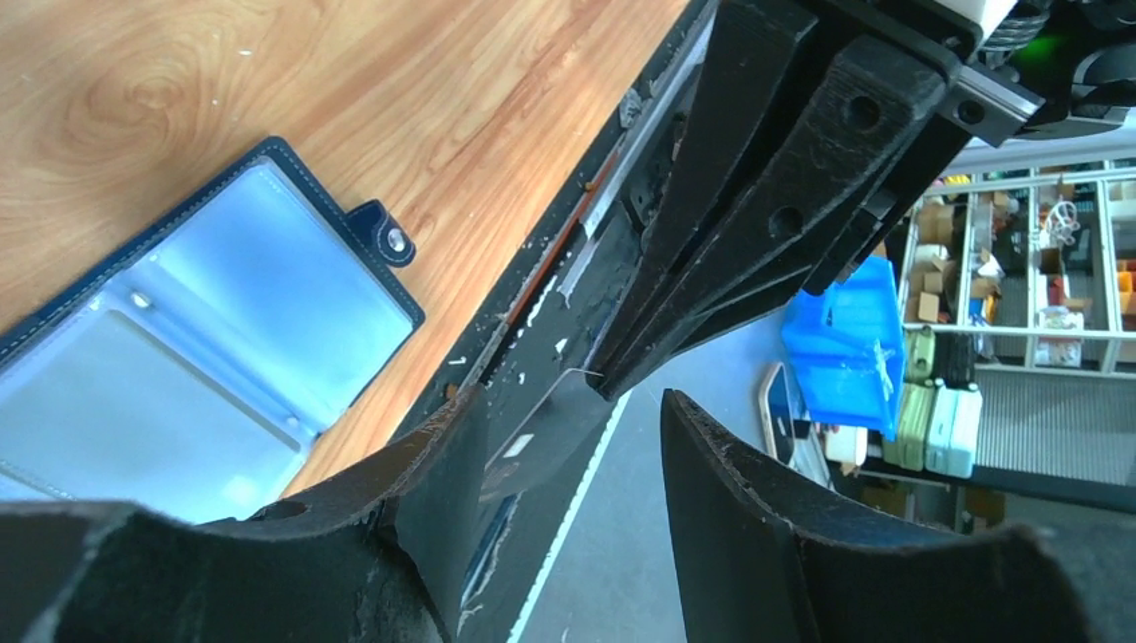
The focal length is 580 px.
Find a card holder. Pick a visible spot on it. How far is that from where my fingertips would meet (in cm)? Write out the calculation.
Where the fingertips would meet: at (573, 395), depth ≈ 14.9 cm
Card holder: at (194, 361), depth ≈ 20.4 cm
Forward = object depth − fingertip depth = 20.4 − 14.9 = 5.5 cm
Right of the fingertips ≈ -13.5 cm
Down from the fingertips ≈ -0.6 cm
Straight-line distance = √(forward² + right² + down²) = √(5.5² + (-13.5)² + (-0.6)²) = 14.6 cm
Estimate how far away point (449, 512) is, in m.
0.099
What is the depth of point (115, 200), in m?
0.194
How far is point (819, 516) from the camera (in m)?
0.070
